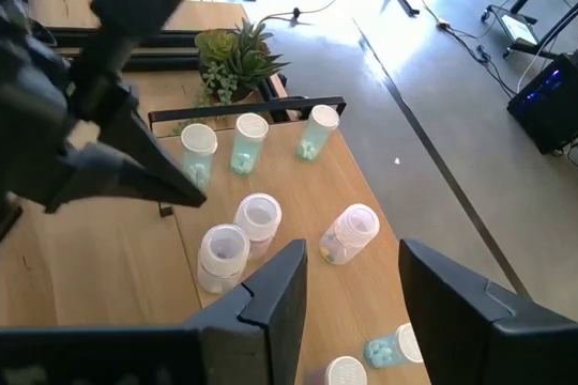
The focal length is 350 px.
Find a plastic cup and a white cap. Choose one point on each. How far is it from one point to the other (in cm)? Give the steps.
Plastic cup: pixel (198, 137), depth ≈ 26.4 cm
White cap: pixel (344, 369), depth ≈ 21.3 cm
Difference in the image plane ≈ 18.6 cm
Depth difference = 26.4 - 21.3 = 5.1 cm
Distance = √(difference in the image plane² + depth difference²) = √(18.6² + 5.1²) = 19.3 cm
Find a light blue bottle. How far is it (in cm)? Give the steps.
Pixel: (251, 123)
Edges: (234, 142), (262, 145)
Span in pixels = √((262 - 234)² + (145 - 142)²) = 28 px
Real span ≈ 2.4 cm
Depth = focal length · real span / span in pixels = 350 · 2.4 / 28 = 30.0 cm
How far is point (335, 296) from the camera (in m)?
0.306
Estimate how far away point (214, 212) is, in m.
0.306
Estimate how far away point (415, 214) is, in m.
1.753
